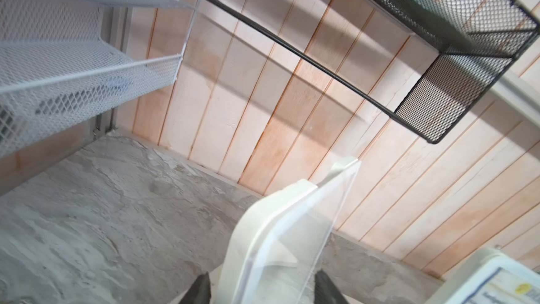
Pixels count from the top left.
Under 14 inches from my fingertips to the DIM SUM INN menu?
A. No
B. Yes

B

